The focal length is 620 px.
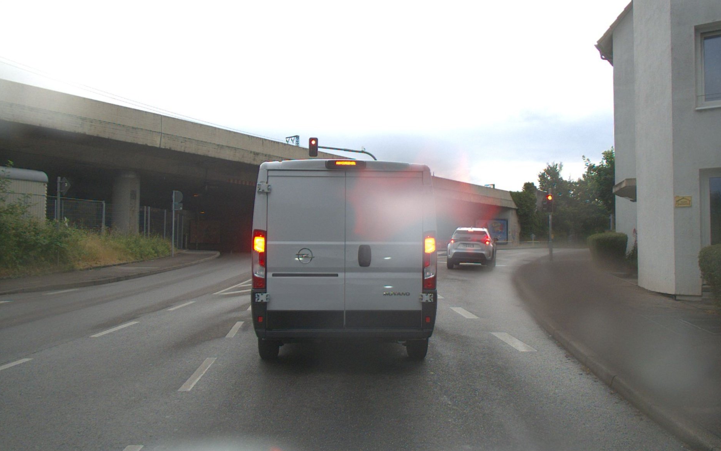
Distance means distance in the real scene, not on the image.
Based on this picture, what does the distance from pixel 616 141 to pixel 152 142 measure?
23671mm

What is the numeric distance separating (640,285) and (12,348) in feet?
43.3

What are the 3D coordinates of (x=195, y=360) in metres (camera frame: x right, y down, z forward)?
(-1.94, 1.51, 7.32)

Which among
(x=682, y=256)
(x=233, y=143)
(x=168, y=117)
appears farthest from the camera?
(x=233, y=143)

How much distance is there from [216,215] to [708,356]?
69.7 m

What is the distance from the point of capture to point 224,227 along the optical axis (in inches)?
2887

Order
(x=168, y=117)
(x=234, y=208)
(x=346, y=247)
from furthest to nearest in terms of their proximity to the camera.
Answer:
1. (x=234, y=208)
2. (x=168, y=117)
3. (x=346, y=247)

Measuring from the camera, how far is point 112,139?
106 feet

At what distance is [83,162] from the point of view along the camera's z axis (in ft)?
111

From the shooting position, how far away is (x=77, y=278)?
18.0 m

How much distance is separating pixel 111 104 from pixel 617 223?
995 inches

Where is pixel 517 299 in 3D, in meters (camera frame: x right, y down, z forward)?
(3.57, 1.60, 14.16)

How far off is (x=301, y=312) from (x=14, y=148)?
29.9 m

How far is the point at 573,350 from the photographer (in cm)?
801

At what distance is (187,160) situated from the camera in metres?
38.9

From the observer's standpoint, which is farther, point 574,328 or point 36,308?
point 36,308

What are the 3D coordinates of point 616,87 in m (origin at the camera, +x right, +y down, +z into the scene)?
(11.01, -5.63, 26.70)

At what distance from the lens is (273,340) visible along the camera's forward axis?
6566 millimetres

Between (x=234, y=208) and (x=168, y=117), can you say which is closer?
(x=168, y=117)

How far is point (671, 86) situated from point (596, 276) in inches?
257

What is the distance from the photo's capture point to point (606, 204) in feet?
114

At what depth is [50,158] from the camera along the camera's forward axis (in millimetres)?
32714

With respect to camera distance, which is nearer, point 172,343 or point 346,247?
point 346,247
